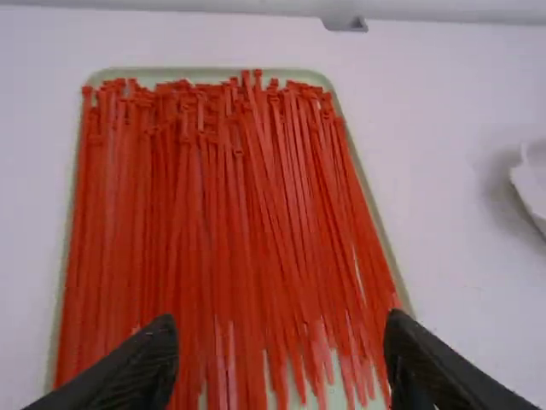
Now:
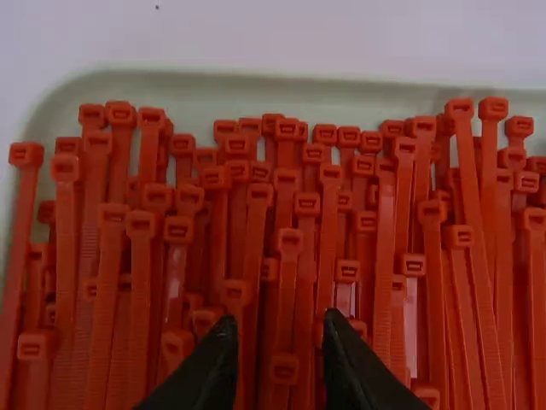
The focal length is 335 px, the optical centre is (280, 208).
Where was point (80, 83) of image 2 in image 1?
[102, 73]
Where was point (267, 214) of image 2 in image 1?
[177, 106]
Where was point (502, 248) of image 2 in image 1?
[264, 110]
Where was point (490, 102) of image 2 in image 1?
[256, 70]
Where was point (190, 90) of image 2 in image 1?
[145, 75]
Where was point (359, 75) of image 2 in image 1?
[209, 67]
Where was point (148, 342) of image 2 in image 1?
[137, 135]
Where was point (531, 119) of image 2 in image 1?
[277, 78]
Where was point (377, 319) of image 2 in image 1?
[219, 130]
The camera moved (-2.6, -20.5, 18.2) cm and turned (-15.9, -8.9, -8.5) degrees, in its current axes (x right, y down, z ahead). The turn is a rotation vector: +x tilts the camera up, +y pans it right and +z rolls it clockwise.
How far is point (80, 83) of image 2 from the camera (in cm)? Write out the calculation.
Same point in image 1: (102, 73)
Lens distortion: small
With the camera's turn undone = (102, 73) rotated by (15.9, 8.9, 8.5) degrees = (170, -63)
Disparity in y = -63 - 83 = -146 px
Pixels from centre = -63 - 208 = -271 px
Depth = (focal length · move down - pixels from centre · move ahead) / disparity = (335 · (-20.5) - (-271) · 18.2) / (-146) = (-6867.5 - (-4932.2)) / (-146) = -1935.3 / (-146) = 13.3 cm
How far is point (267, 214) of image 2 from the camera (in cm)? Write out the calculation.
Same point in image 1: (177, 106)
Lens distortion: small
With the camera's turn undone = (177, 106) rotated by (15.9, 8.9, 8.5) degrees = (247, -15)
Disparity in y = -15 - 214 = -229 px
Pixels from centre = -15 - 208 = -223 px
Depth = (focal length · move down - pixels from centre · move ahead) / disparity = (335 · (-20.5) - (-223) · 18.2) / (-229) = (-6867.5 - (-4058.6)) / (-229) = -2808.9 / (-229) = 12.3 cm
